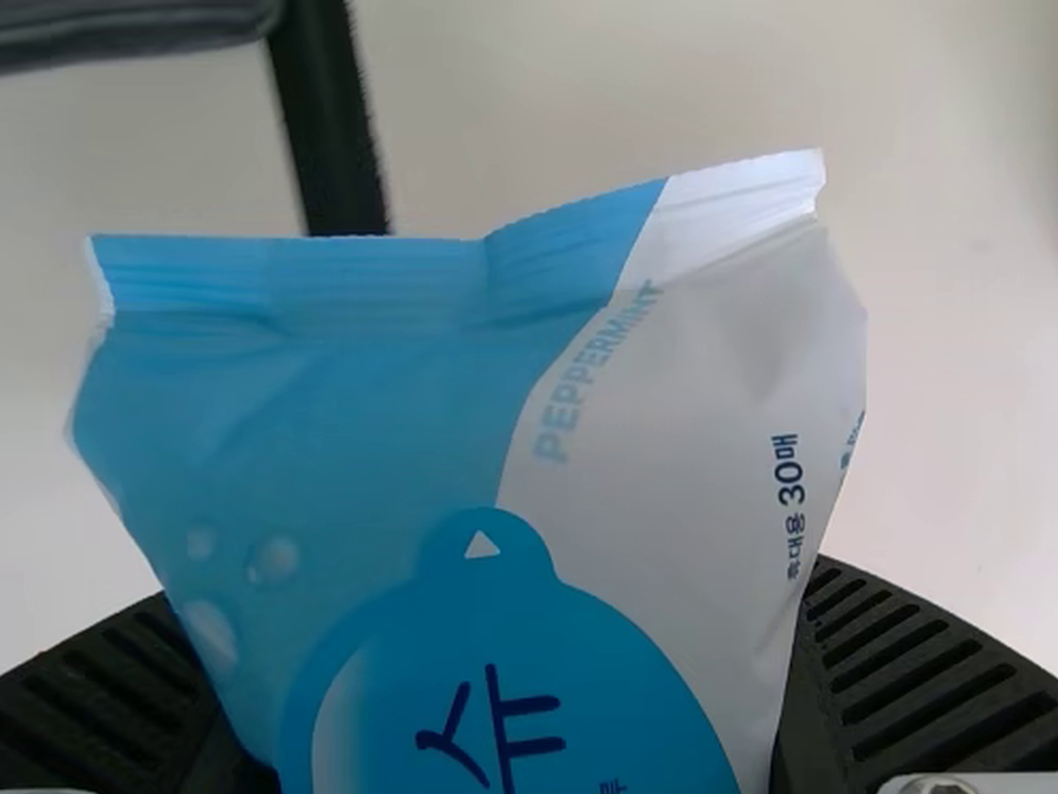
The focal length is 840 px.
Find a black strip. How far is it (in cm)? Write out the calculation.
Pixel: (324, 105)
Endpoints: (285, 126), (366, 111)
Size in the image = sqrt((366 - 285)**2 + (126 - 111)**2) = 82 px
Physical size ~ 1.8 cm
Distance from the camera = focal length * physical size / size in the image = 840 * 1.8 / 82 = 18.4 cm
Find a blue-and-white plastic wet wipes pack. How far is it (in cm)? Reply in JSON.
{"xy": [362, 488], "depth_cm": 7.4}
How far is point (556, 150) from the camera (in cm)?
18.5
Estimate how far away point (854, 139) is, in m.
0.190
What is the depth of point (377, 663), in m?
0.074
